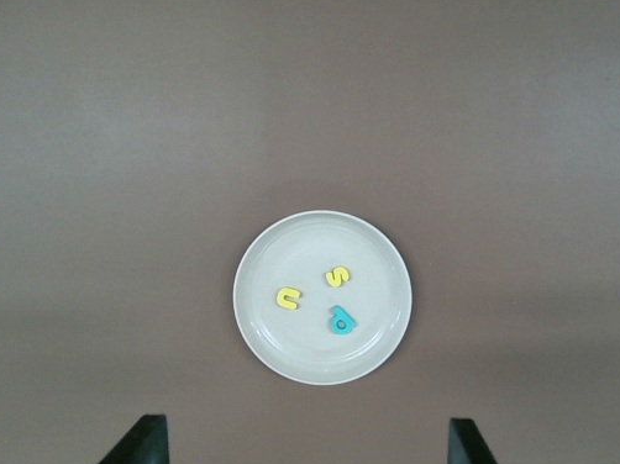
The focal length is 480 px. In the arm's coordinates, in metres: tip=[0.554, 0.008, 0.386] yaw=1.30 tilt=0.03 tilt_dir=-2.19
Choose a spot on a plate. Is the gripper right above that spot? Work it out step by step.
Plate: pixel (322, 290)
Where the gripper would land: (340, 272)
Error right in the picture ≈ -0.020 m
Error up in the picture ≈ -0.021 m
Picture right, in the arm's axes = (cos(yaw), sin(yaw)) = (cos(1.30), sin(1.30)) = (0.267, 0.964)
Picture up, in the arm's axes = (-sin(yaw), cos(yaw)) = (-0.964, 0.267)
Move = error right · picture right + error up · picture up = -0.020 · (0.267, 0.964) + (-0.021) · (-0.964, 0.267) = (0.015, -0.025) m
Goal = tip + move = (0.554, 0.008) + (0.015, -0.025) = (0.569, -0.017) m
Distance to move = √(0.015² + (-0.025)²) = 0.029 m
Lined up (within 0.02 m)? 0.029 ≥ 0.02, so no
